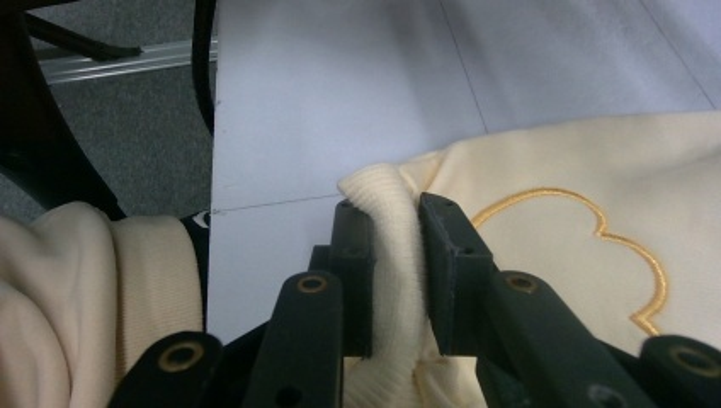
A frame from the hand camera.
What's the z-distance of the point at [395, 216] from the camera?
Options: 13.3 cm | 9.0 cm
9.0 cm
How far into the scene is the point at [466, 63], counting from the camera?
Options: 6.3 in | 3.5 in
6.3 in
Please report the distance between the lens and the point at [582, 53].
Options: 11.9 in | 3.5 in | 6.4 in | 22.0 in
6.4 in
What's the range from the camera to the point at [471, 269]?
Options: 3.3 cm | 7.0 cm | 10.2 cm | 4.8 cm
7.0 cm
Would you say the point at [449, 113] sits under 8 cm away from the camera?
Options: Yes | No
No
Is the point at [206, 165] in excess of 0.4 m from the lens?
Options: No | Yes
Yes
